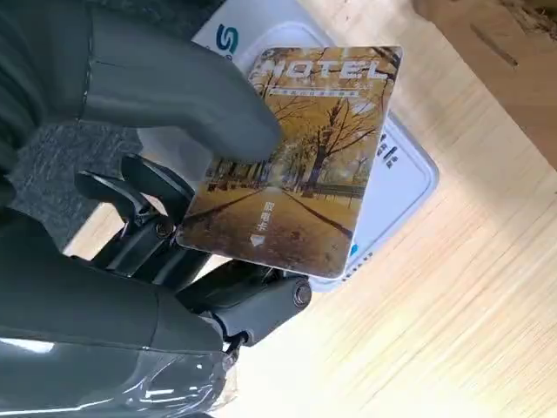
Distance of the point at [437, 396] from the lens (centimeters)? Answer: 28.5 centimeters
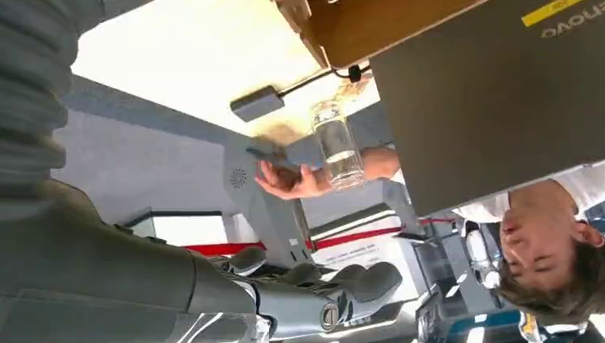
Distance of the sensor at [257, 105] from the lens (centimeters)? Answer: 53.6 centimeters
